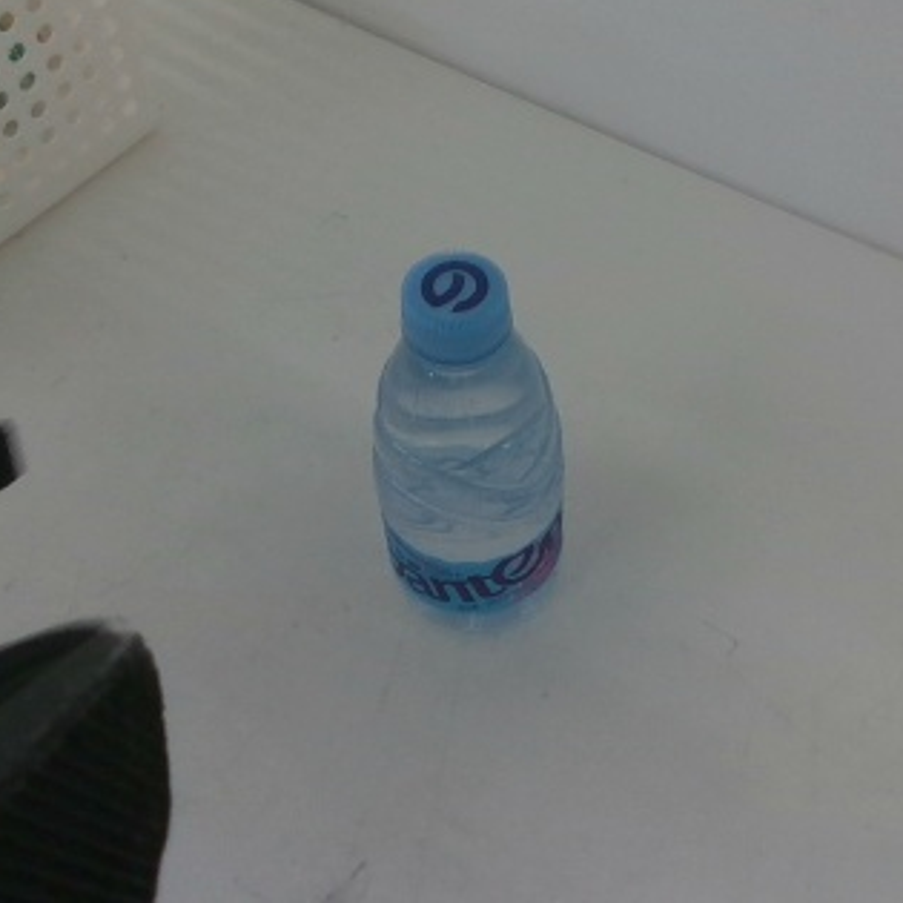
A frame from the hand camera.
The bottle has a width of 2.4 inches.
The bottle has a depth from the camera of 15.7 inches.
